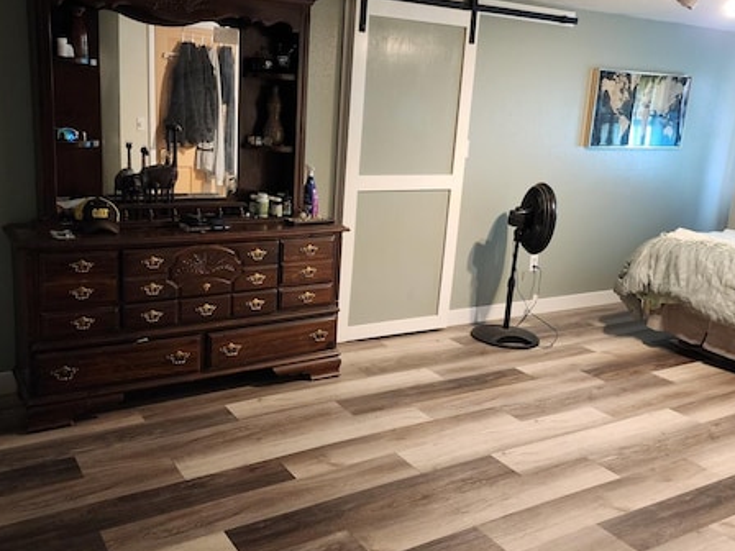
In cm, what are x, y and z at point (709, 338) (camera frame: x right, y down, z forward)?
(212, 39, 444)

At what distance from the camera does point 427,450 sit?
10.1ft

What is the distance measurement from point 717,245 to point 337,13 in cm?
269

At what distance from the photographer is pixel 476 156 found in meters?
4.67

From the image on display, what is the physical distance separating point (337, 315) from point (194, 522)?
1.55 metres

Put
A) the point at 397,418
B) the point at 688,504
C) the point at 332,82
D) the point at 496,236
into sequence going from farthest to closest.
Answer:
the point at 496,236 → the point at 332,82 → the point at 397,418 → the point at 688,504

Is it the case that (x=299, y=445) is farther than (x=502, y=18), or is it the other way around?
(x=502, y=18)

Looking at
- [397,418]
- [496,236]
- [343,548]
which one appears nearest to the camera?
[343,548]

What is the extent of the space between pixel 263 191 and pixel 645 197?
3345 mm

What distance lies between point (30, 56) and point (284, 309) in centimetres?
170

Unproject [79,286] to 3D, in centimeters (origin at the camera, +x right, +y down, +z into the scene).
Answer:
(-126, 5, 291)

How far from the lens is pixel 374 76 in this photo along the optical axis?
4059 millimetres

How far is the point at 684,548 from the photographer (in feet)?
8.34

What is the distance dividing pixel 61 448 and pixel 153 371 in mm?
544

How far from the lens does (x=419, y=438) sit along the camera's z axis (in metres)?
3.18

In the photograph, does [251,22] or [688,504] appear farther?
[251,22]

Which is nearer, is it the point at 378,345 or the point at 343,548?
the point at 343,548

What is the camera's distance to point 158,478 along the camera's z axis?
2.66 m

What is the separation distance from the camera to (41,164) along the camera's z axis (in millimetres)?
3014

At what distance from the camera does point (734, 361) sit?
14.9 feet

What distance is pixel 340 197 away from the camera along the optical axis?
4131 millimetres

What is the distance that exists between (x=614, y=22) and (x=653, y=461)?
3.26 meters

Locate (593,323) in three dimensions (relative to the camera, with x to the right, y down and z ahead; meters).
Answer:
(1.63, 0.35, 5.14)
